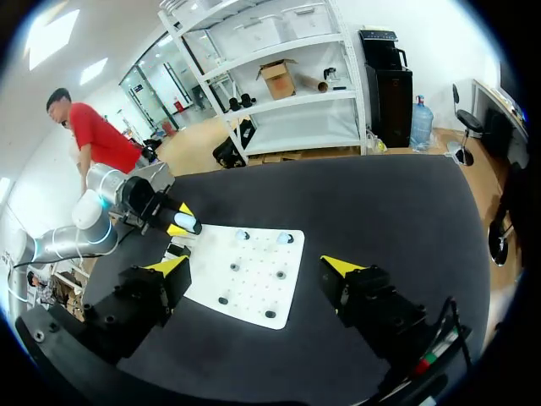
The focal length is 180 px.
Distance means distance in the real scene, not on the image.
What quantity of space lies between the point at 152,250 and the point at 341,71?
1.779 meters

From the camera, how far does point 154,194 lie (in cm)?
34.8

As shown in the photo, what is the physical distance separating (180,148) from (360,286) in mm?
3526

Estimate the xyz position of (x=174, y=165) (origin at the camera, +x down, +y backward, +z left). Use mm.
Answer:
(-523, -2650, 1392)

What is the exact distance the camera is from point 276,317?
0.205 meters

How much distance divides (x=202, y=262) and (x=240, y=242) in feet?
0.281

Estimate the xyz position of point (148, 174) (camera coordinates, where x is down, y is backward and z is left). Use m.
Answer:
(-0.096, -0.642, 0.468)

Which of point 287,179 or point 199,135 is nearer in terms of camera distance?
point 287,179

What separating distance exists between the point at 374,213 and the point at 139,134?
15.782 feet

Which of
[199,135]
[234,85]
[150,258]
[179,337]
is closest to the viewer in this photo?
[179,337]

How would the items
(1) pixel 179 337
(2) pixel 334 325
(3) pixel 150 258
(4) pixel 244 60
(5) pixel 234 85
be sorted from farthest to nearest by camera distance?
(5) pixel 234 85 → (4) pixel 244 60 → (3) pixel 150 258 → (1) pixel 179 337 → (2) pixel 334 325

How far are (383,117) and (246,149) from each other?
1.298 meters

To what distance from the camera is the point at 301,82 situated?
4.158 ft

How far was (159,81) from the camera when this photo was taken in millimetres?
2952

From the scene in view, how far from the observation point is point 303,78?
119.9 centimetres

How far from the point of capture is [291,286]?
23.0 cm

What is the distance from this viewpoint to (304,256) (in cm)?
25.7

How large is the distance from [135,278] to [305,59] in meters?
1.742

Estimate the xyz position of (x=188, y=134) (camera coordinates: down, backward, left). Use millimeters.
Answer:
(-1327, -3424, 1509)

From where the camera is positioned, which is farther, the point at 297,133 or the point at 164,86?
the point at 164,86

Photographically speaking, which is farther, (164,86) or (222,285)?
(164,86)

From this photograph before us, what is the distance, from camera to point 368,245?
0.224m

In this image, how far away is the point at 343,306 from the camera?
0.070 meters
